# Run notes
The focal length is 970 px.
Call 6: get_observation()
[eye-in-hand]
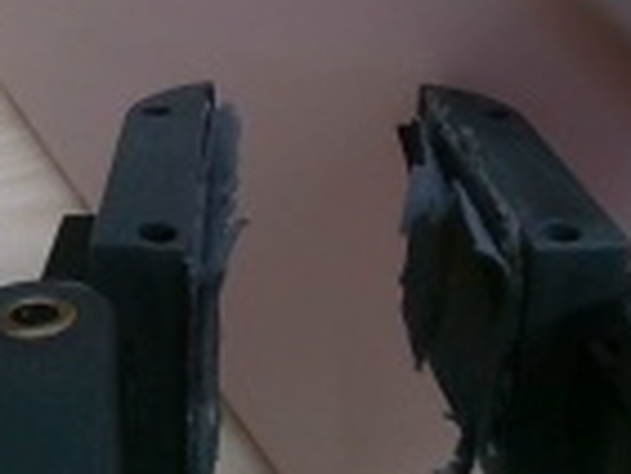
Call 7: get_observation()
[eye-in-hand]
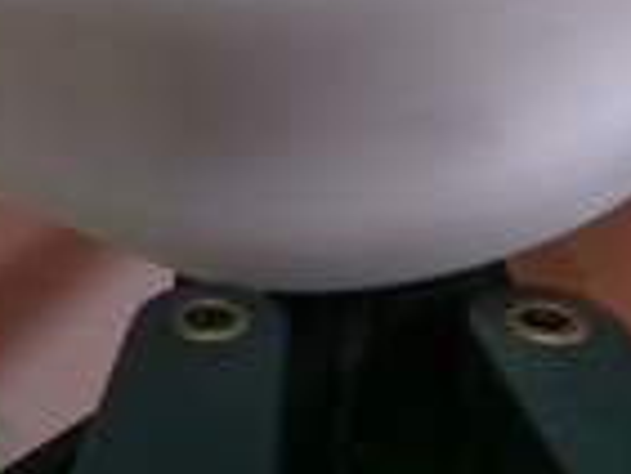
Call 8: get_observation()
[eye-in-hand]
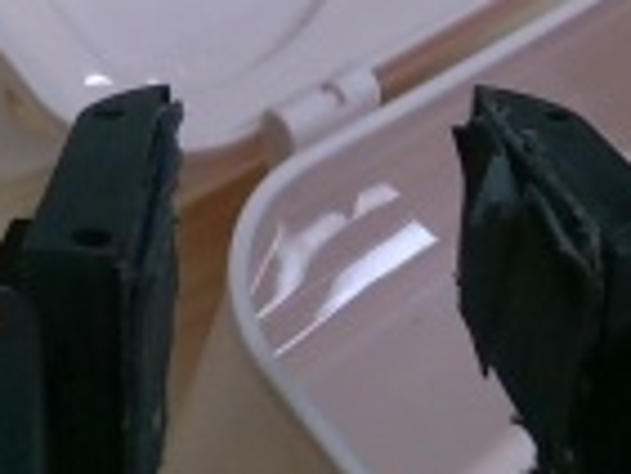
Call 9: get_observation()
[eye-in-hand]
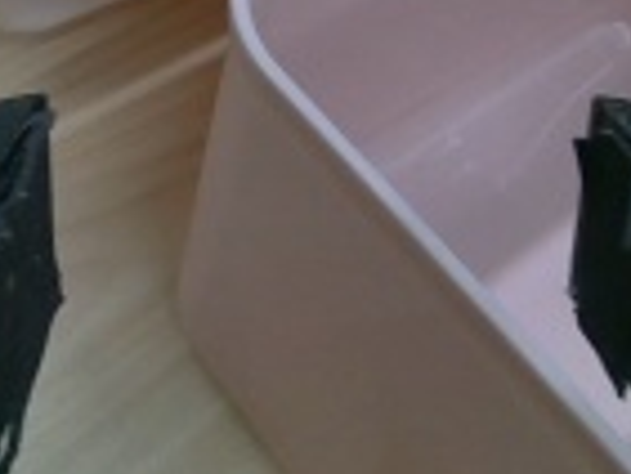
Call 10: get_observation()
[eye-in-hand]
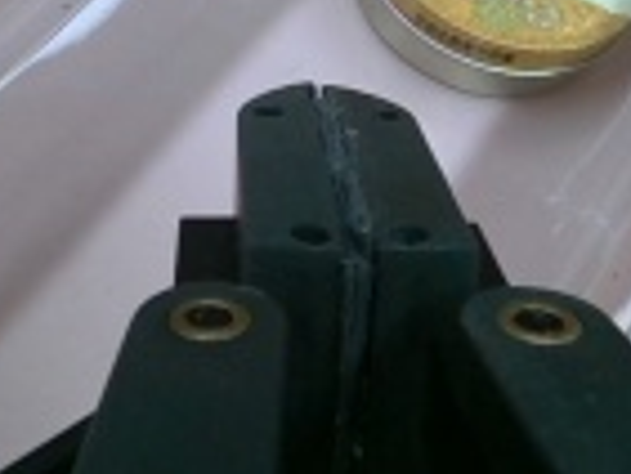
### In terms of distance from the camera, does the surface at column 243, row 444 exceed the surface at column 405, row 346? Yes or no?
no

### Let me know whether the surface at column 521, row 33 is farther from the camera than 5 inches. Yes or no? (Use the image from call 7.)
no

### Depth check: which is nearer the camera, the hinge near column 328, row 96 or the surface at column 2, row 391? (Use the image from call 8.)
the surface at column 2, row 391

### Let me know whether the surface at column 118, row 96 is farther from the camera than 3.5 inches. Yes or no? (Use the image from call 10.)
yes

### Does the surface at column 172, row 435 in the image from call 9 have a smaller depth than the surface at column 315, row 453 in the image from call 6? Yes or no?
no

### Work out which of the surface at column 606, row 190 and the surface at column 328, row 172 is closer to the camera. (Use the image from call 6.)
the surface at column 606, row 190

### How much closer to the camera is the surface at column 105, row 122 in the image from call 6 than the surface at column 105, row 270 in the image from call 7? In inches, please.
4.7 inches

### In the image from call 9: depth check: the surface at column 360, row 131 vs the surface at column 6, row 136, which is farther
the surface at column 360, row 131

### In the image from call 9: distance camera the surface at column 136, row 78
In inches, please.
11.6 inches

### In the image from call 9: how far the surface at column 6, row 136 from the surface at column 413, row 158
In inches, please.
8.7 inches

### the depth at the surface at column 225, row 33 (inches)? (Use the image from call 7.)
2.8 inches

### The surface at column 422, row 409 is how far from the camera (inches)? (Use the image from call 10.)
3.4 inches

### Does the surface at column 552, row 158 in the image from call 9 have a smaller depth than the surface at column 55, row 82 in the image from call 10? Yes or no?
no

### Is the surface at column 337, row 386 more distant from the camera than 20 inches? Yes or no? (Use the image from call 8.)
no

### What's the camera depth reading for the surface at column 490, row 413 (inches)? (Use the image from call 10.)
2.8 inches

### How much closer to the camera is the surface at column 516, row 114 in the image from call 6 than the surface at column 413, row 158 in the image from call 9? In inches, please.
8.1 inches

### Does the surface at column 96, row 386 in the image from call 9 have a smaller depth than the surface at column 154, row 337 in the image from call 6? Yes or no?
no

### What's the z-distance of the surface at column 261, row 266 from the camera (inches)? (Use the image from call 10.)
3.4 inches

